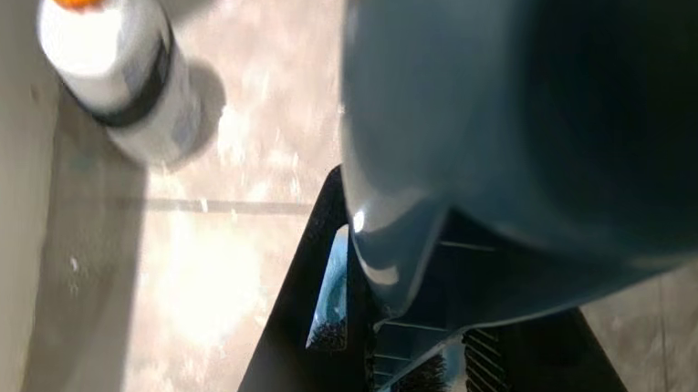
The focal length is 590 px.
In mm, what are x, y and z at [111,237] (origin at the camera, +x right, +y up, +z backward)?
(-219, -39, -544)

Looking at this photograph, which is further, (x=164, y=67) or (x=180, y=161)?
(x=180, y=161)

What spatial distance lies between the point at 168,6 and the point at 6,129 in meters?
0.20

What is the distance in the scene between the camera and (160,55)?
406mm

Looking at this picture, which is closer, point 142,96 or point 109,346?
point 142,96

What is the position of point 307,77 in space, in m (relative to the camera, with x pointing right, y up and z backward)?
(-0.042, 0.120, -0.605)

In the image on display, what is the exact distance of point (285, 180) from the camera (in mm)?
586

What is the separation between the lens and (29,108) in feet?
1.64

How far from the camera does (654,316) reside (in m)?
0.57

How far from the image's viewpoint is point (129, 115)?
16.05 inches

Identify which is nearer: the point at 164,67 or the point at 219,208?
the point at 164,67

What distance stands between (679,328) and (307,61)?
0.46m

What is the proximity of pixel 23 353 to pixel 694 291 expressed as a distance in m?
0.64

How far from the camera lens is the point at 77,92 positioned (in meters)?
0.37

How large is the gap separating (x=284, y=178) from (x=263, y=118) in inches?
2.51

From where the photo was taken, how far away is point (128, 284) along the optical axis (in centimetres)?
54.1

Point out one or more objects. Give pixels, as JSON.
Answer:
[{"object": "handle", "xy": [593, 61]}]

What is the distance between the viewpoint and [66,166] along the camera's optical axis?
0.55 metres
